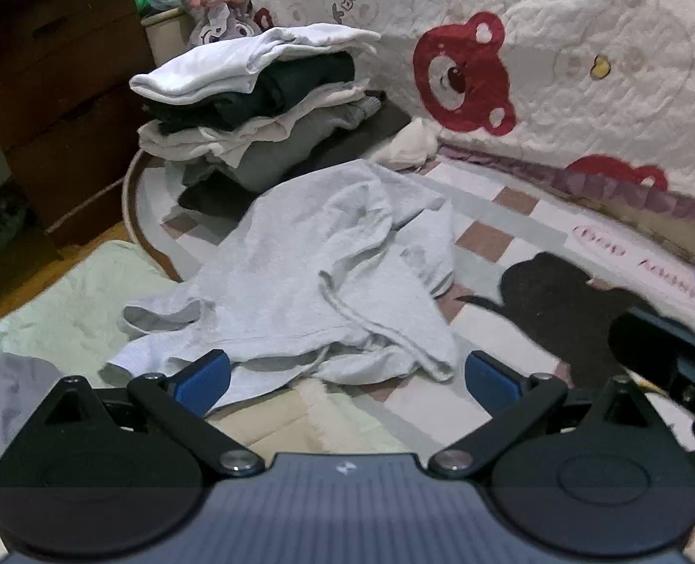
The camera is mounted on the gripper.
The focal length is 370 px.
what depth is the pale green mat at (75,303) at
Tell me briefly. Somewhere near 0.449 m.
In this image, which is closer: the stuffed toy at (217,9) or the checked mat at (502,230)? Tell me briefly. Going with the checked mat.
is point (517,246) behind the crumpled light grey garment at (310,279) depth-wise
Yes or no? yes
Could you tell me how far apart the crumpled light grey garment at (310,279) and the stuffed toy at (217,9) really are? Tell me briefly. Best guess: 0.716 m.
